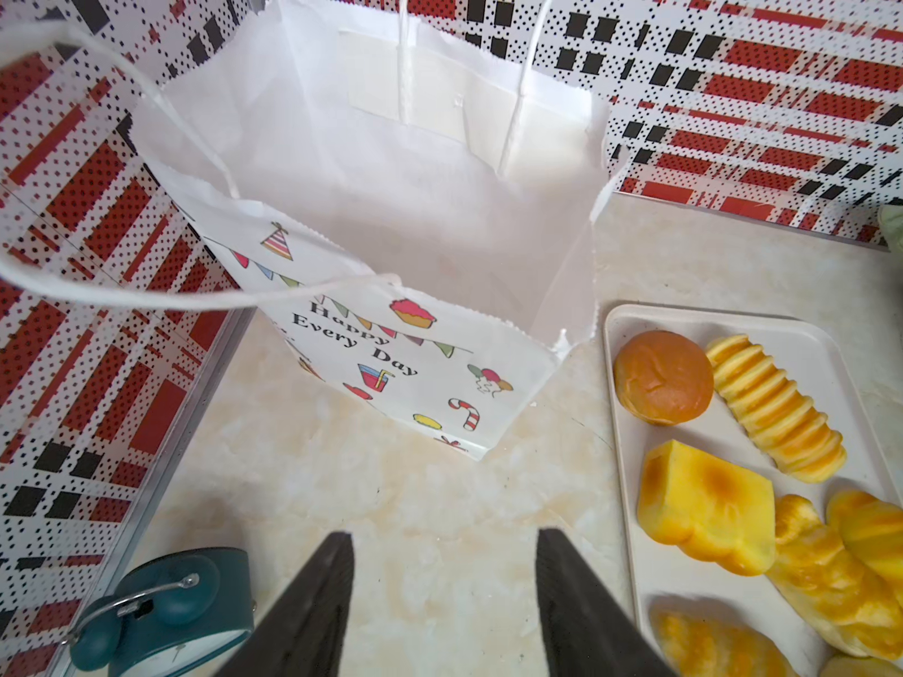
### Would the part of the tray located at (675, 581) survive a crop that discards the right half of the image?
No.

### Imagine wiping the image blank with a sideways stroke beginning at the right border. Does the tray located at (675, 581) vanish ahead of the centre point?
Yes.

